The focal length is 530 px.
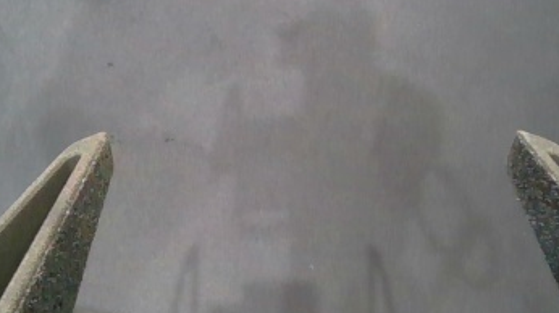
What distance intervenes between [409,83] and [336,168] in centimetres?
6.9

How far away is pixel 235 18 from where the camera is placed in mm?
323

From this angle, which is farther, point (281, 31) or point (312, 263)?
point (281, 31)

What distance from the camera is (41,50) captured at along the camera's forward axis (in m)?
0.315

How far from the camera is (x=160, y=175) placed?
302 mm

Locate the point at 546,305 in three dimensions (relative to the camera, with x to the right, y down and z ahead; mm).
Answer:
(150, 84, 295)

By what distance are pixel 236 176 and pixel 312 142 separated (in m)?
0.049

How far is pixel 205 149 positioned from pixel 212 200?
0.031 meters

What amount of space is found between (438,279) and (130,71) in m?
0.217

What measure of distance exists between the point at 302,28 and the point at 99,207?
0.753 ft

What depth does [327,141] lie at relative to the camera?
310 mm

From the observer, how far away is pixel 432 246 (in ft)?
0.982

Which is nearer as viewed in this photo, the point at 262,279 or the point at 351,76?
the point at 262,279

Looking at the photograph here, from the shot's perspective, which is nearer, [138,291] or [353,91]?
[138,291]

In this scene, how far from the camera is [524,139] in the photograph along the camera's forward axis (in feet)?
0.401

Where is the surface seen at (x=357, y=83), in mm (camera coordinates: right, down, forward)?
(46, -44, 317)

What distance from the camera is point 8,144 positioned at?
0.303 meters

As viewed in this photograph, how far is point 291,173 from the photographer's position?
0.305m

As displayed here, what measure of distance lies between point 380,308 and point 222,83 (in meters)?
0.159

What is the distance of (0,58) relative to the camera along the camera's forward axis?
31.4 cm

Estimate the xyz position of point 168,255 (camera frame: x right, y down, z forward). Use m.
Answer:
(-0.063, 0.056, 0.293)
